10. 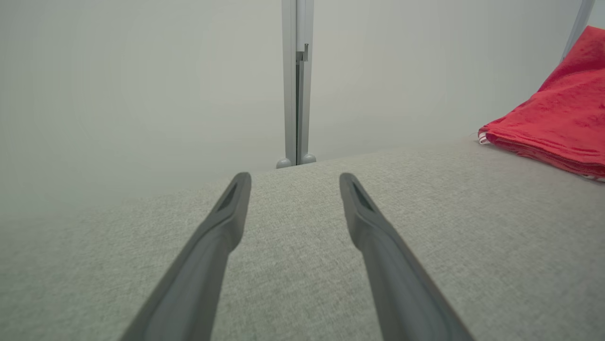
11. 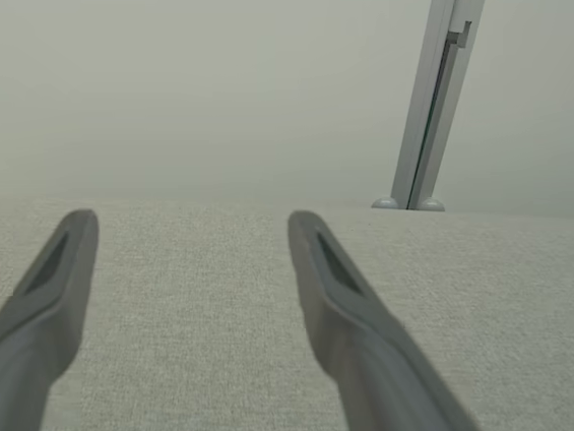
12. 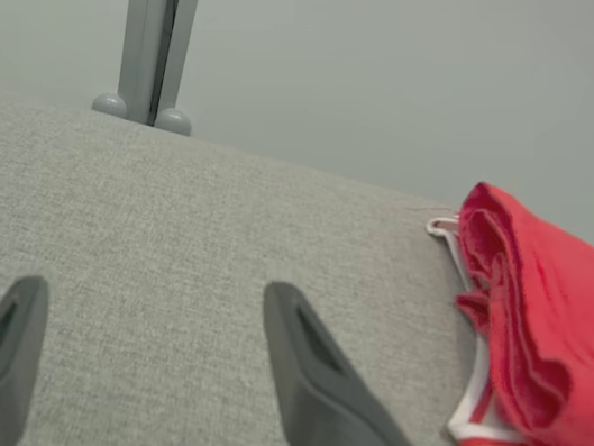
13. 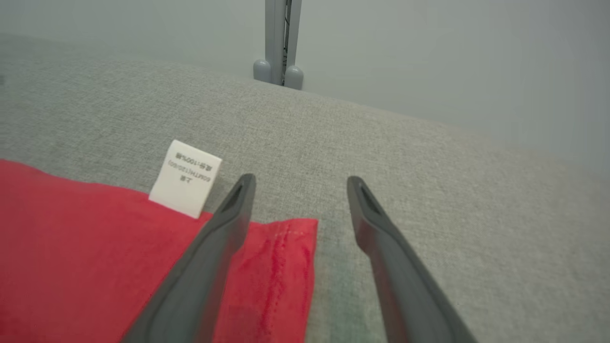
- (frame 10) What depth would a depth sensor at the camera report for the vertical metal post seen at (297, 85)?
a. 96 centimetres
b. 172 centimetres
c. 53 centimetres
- c.
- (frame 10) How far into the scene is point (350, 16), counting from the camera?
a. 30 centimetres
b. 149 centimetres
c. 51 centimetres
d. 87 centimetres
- c.
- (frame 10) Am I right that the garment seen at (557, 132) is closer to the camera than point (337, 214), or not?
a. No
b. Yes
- a.
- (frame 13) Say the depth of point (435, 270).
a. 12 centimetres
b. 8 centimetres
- a.
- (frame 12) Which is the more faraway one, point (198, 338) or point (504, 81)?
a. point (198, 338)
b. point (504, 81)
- b.
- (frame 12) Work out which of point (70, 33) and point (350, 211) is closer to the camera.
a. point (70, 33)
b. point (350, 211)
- b.
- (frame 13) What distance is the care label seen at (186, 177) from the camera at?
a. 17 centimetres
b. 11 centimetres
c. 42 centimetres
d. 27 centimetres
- b.
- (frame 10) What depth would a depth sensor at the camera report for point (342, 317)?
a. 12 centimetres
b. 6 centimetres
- a.
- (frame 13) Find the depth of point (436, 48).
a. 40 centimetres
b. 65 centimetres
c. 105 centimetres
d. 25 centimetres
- a.
